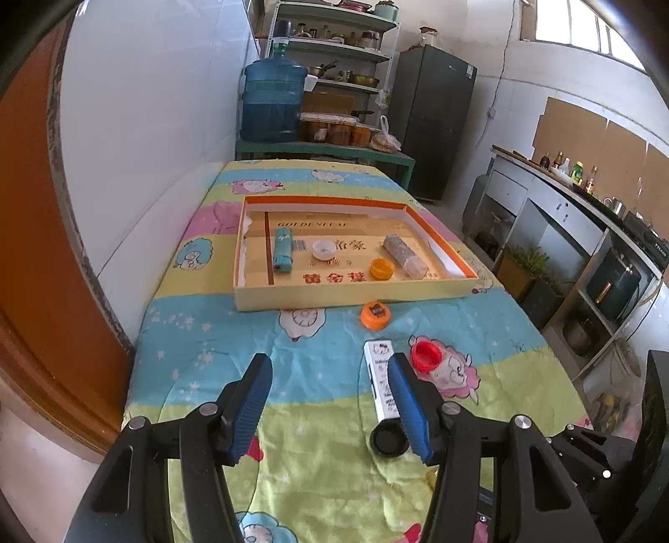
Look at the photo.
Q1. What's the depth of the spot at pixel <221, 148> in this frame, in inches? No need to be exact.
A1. 24 inches

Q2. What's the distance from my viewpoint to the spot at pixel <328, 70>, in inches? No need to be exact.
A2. 61 inches

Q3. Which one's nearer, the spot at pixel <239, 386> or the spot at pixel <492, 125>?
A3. the spot at pixel <239, 386>

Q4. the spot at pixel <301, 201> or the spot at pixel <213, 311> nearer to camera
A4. the spot at pixel <213, 311>

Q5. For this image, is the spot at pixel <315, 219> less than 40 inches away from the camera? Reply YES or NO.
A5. YES

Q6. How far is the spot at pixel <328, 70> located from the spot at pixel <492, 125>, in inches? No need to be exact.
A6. 58 inches

